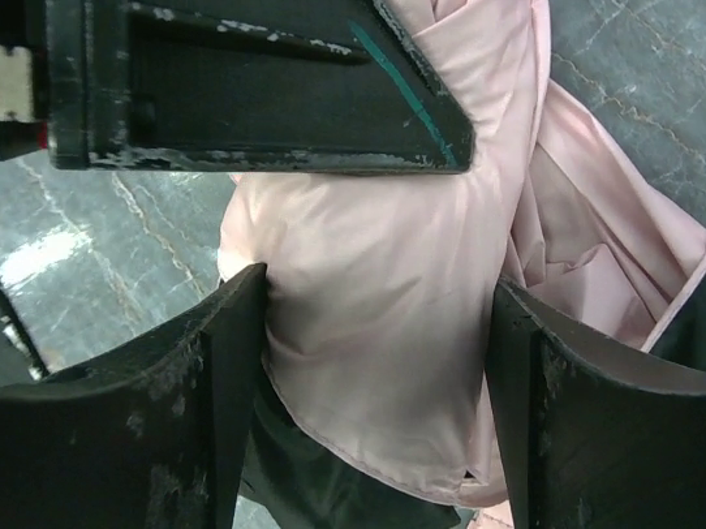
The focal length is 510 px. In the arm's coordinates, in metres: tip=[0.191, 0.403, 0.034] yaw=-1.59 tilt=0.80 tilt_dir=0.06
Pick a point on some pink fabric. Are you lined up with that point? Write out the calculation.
Pink fabric: at (387, 265)
Spot straight below the gripper: (370, 278)
Gap right in the picture ≈ 0.007 m
Gap up in the picture ≈ 0.008 m
Picture right, in the arm's axes = (cos(yaw), sin(yaw)) = (cos(-1.59), sin(-1.59)) = (-0.019, -1.000)
Picture up, in the arm's axes = (-sin(yaw), cos(yaw)) = (1.000, -0.019)
Move = gap right × picture right + gap up × picture up = 0.007 × (-0.019, -1.000) + 0.008 × (1.000, -0.019) = (0.008, -0.007) m
New position = tip + move = (0.191, 0.403) + (0.008, -0.007) = (0.199, 0.396) m
Length of the move = √(0.008² + (-0.007)²) = 0.011 m
Lined up (within 0.02 m)? 0.011 < 0.02, so yes
